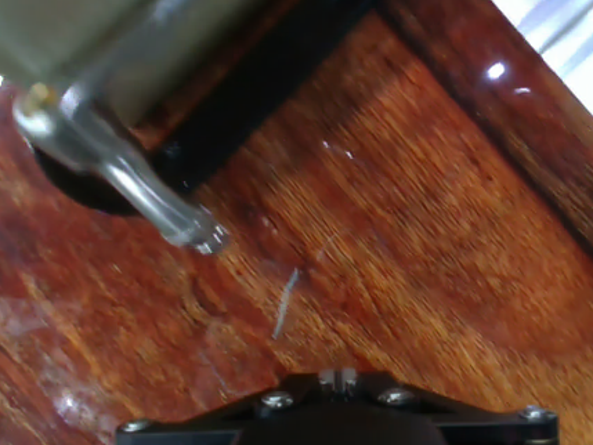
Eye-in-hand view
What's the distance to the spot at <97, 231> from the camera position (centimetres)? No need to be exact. Measured from the camera, the spot at <97, 231> is 44 cm away.
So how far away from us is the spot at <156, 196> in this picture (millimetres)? The distance between the lens and the spot at <156, 196> is 269 mm.
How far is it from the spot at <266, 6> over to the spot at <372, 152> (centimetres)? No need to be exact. Between the spot at <266, 6> and the spot at <372, 152>, the distance is 12 cm.
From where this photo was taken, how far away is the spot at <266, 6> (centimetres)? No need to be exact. From the viewpoint of this photo, the spot at <266, 6> is 42 cm away.
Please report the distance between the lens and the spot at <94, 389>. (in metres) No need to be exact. The camera sees the spot at <94, 389> at a depth of 0.43 m.
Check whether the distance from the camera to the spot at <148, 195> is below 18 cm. No
